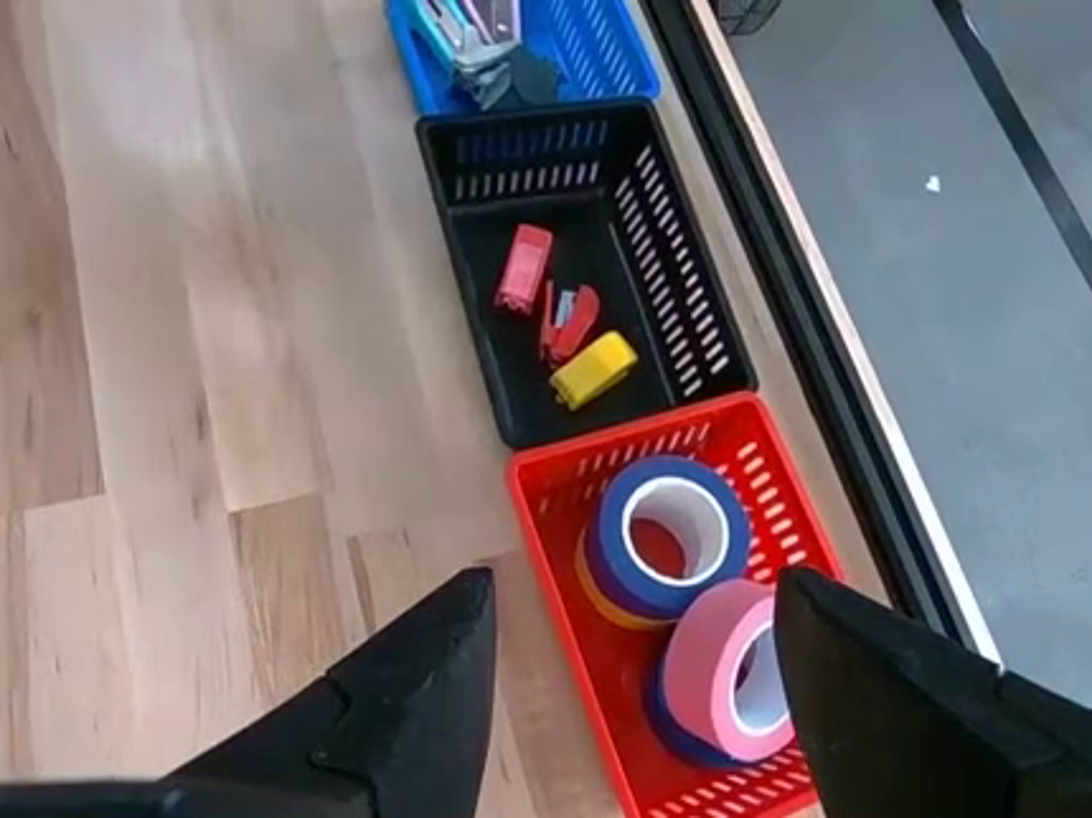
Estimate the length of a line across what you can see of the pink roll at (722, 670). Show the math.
Physical span ≈ 5.9 cm
Edge pixels: (711, 589), (735, 757)
Span in pixels = √((735 - 711)² + (757 - 589)²) = 170 px
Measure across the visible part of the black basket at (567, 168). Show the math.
Physical span ≈ 11.4 cm
Edge pixels: (461, 288), (697, 224)
Span in pixels = √((697 - 461)² + (288 - 224)²) = 245 px
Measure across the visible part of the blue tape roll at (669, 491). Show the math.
Physical span ≈ 6.6 cm
Edge pixels: (595, 582), (730, 488)
Span in pixels = √((730 - 595)² + (582 - 488)²) = 165 px
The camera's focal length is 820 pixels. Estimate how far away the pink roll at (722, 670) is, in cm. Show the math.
Depth = focal length × physical span / span in pixels = 820 × 5.9 / 170 = 28.5 cm
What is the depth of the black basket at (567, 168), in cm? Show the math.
Depth = focal length × physical span / span in pixels = 820 × 11.4 / 245 = 38.2 cm
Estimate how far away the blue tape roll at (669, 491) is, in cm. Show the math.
Depth = focal length × physical span / span in pixels = 820 × 6.6 / 165 = 32.8 cm
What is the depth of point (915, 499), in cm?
38.8
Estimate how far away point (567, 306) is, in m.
0.382
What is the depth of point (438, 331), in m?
0.387
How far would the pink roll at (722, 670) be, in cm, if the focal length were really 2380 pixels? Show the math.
Depth = focal length × physical span / span in pixels = 2380 × 5.9 / 170 = 82.6 cm
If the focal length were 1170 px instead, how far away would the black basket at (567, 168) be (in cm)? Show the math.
Depth = focal length × physical span / span in pixels = 1170 × 11.4 / 245 = 54.4 cm
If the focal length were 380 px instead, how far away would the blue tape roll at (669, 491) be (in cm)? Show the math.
Depth = focal length × physical span / span in pixels = 380 × 6.6 / 165 = 15.2 cm
